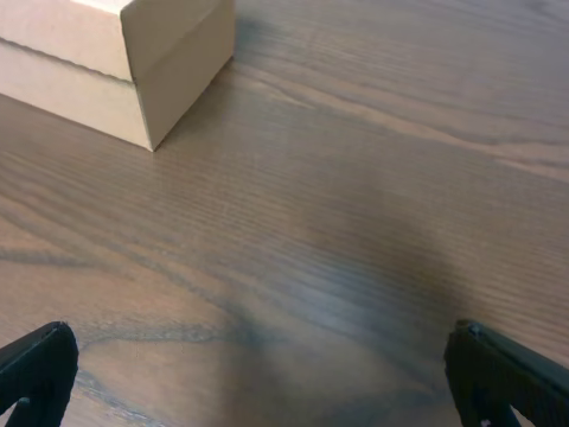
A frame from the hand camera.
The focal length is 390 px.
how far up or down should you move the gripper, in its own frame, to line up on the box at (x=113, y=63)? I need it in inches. 2.3 in up
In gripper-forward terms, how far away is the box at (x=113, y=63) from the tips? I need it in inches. roughly 6.1 in
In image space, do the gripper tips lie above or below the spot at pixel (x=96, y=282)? below
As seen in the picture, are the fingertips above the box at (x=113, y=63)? no
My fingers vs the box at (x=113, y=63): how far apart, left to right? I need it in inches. 3.1 in to the left
